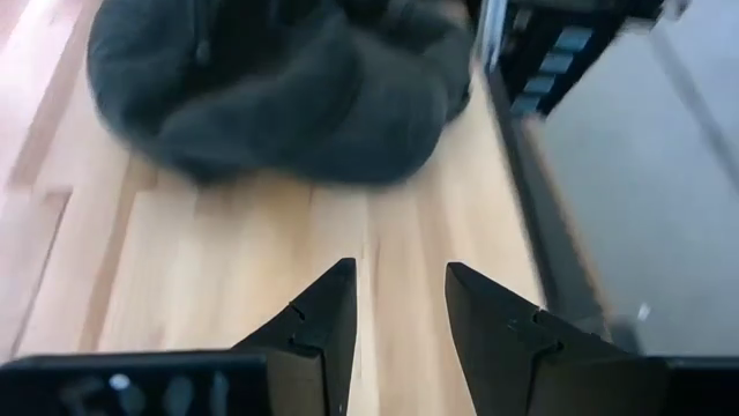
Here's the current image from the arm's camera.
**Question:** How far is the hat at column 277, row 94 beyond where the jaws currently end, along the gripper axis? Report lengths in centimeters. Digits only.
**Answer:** 18

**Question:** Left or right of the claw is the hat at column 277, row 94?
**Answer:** left

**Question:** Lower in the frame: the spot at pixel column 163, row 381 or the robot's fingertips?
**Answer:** the spot at pixel column 163, row 381

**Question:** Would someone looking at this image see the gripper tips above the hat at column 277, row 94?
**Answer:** no

